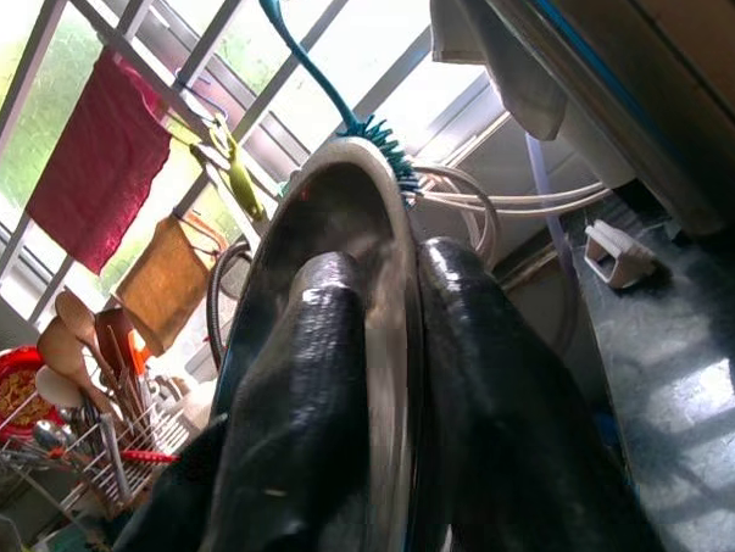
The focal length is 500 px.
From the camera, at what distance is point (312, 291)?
0.248ft

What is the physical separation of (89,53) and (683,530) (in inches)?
32.44

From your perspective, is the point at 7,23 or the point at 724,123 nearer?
the point at 724,123

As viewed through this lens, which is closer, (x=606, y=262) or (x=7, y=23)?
(x=606, y=262)

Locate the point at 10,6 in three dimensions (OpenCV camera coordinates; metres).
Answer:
(-0.532, -0.401, 0.707)

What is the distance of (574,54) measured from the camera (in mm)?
252

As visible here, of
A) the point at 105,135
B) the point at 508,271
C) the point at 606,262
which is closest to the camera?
the point at 606,262

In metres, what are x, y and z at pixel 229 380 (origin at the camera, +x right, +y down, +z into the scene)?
(-0.067, 0.051, 0.236)

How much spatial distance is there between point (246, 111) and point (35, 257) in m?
0.550

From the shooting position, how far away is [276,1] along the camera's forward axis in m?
0.441

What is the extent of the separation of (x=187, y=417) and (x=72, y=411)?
163 millimetres

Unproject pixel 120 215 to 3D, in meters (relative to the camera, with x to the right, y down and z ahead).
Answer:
(-0.369, -0.091, 0.715)

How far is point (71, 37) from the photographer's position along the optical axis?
2.222 ft

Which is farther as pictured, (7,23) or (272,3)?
(7,23)

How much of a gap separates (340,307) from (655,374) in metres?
0.209

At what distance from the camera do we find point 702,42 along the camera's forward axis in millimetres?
220

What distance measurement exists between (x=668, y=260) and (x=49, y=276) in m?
0.968

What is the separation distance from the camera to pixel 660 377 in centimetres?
21.9

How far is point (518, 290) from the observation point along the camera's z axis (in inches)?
19.78

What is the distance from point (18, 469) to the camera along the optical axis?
2.224ft

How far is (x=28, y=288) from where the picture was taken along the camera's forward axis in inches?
34.71

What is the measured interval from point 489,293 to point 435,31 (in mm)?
362

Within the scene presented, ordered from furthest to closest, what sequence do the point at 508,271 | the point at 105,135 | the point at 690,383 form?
the point at 105,135 → the point at 508,271 → the point at 690,383
